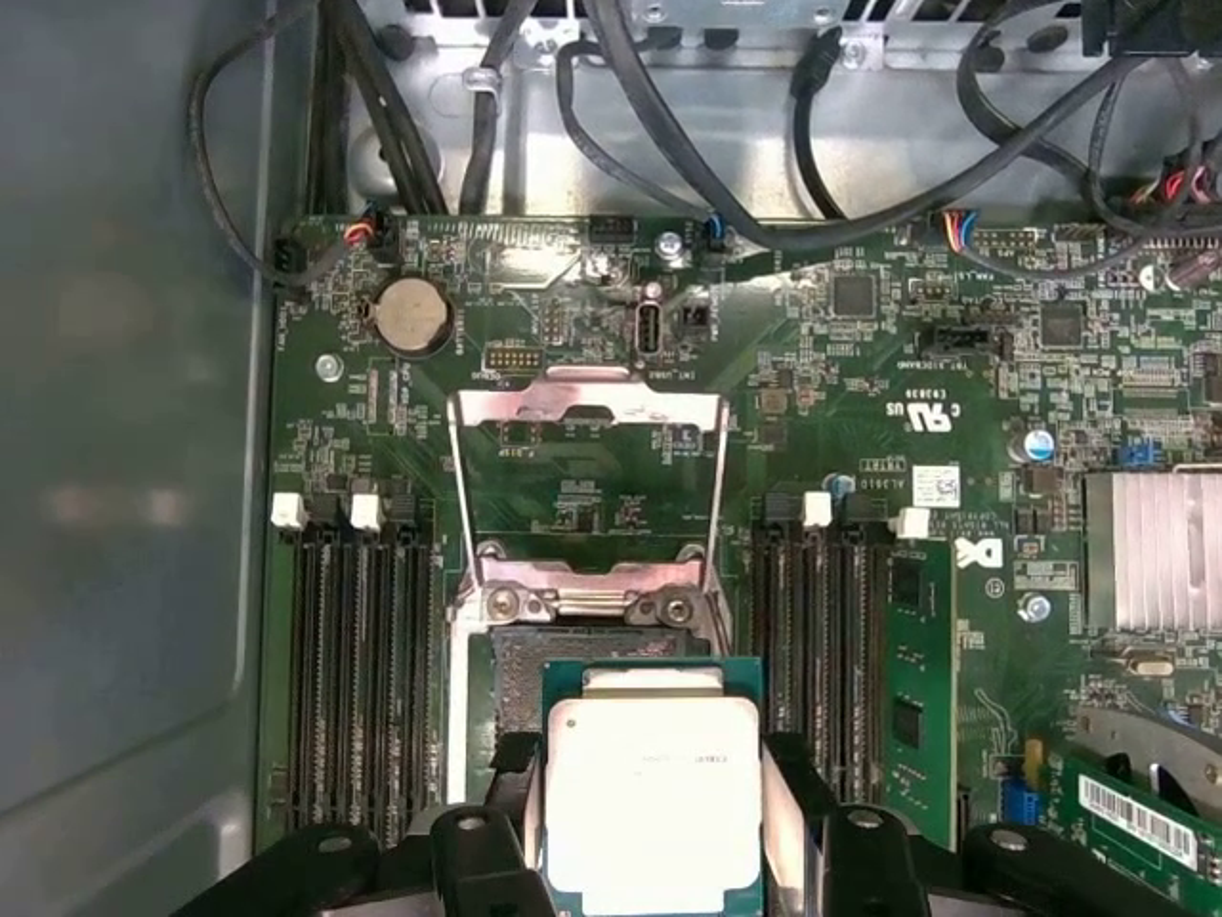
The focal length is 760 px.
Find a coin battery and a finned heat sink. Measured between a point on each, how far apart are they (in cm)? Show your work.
Coin battery: at (405, 316), depth: about 20.6 cm
Finned heat sink: at (1156, 554), depth: about 19.1 cm
Gap across the image: about 20.5 cm
Depth gap = 20.6 - 19.1 = 1.5 cm
Distance = sqrt(gap across the image^2 + depth gap^2) = sqrt(20.5^2 + 1.5^2) = 20.6 cm
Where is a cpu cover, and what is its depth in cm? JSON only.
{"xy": [589, 402], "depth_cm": 20.1}
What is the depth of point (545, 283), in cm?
21.3
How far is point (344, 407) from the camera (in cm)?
21.1
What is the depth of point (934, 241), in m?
0.212
